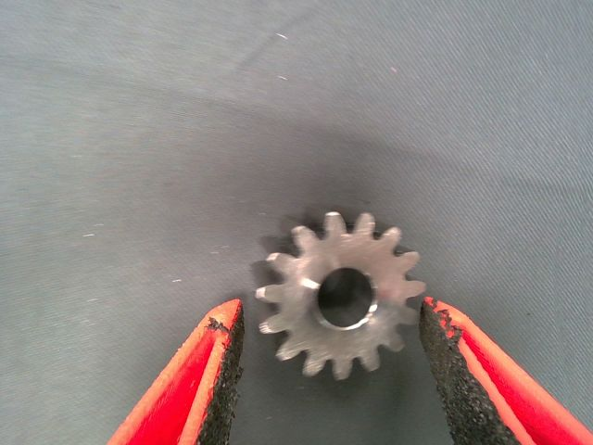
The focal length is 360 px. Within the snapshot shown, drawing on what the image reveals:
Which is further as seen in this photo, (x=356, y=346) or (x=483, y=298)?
(x=483, y=298)

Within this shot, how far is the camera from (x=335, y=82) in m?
0.112

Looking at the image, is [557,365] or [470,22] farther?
[557,365]

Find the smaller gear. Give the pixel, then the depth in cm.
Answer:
(342, 295), 9.2 cm

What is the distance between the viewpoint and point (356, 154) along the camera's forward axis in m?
0.116

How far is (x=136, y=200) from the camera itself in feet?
0.343

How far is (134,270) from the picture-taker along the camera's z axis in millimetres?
107

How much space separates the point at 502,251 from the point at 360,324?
0.072 m

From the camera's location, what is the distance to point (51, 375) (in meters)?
0.106

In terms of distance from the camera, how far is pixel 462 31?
0.114 metres

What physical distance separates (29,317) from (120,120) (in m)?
0.063

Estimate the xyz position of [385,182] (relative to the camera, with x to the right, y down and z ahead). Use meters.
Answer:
(0.028, -0.012, 0.119)

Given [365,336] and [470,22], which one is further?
[470,22]

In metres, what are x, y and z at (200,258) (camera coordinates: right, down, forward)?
(-0.031, 0.013, 0.110)

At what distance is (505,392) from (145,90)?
0.114m

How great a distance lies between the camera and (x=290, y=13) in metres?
0.106

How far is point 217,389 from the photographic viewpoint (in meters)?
0.069

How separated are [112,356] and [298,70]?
0.105 m
